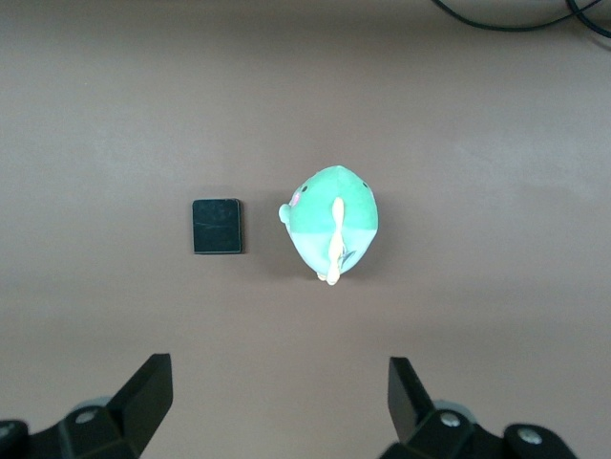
Operator: From this vantage point, how far off is the surface at 569,264?
Robot: 57.8 cm
Operator: From this vantage point, how far off is the surface at 368,65?
Robot: 56.0 cm
Operator: From this vantage point, how far off is the surface at 479,159?
Robot: 56.8 cm
Operator: From this vantage point, how far off is the surface at 595,357?
Robot: 58.8 cm
Operator: From this vantage point, how far off is the surface at 127,257?
Robot: 58.2 cm
